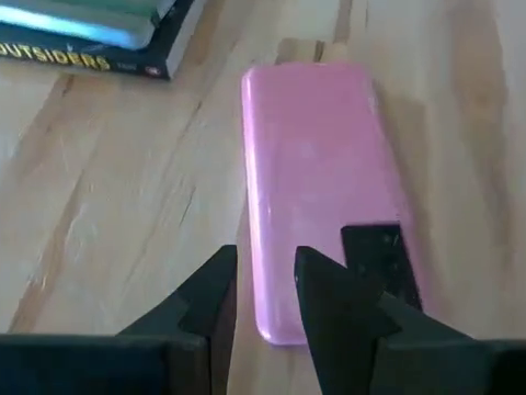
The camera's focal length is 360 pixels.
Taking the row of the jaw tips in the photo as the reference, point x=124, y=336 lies below it.
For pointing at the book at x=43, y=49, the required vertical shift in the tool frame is up.
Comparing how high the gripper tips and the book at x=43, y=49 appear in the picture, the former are lower.
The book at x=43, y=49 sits 202 mm from the gripper's fingertips.
